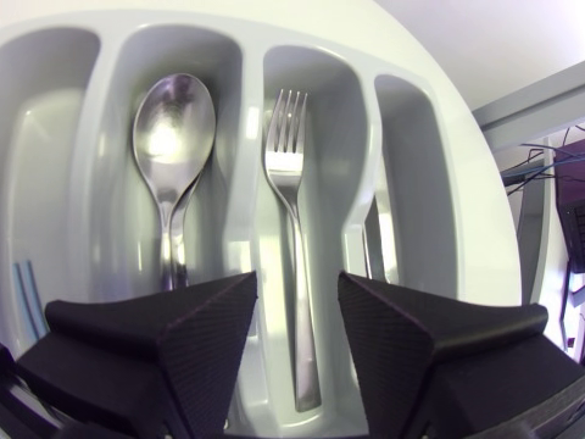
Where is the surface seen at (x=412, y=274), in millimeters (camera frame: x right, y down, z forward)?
(83, 39, 177)

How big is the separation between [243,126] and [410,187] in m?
0.126

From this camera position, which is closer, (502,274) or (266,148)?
(266,148)

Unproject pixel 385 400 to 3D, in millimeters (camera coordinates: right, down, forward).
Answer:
(30, 61, 74)

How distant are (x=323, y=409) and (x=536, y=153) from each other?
0.987 meters

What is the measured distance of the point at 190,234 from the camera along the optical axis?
0.136 meters

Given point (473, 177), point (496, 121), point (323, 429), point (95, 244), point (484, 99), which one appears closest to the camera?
point (95, 244)

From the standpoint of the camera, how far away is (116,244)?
11.7 centimetres

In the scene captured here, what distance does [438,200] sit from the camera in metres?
0.163

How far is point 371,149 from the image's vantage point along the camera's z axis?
136 millimetres

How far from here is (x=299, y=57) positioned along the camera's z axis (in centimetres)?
12.7

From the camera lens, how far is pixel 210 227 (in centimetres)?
13.1

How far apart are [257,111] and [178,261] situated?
8.2 centimetres

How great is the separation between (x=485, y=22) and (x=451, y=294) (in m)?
0.513

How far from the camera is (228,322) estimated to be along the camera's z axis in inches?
3.68

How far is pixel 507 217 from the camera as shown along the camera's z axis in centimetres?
30.8

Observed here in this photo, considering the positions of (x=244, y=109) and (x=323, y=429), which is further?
(x=323, y=429)

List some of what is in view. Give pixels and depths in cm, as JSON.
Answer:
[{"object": "fork", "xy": [285, 160], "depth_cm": 16.7}, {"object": "spoon", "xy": [172, 135], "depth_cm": 12.4}]
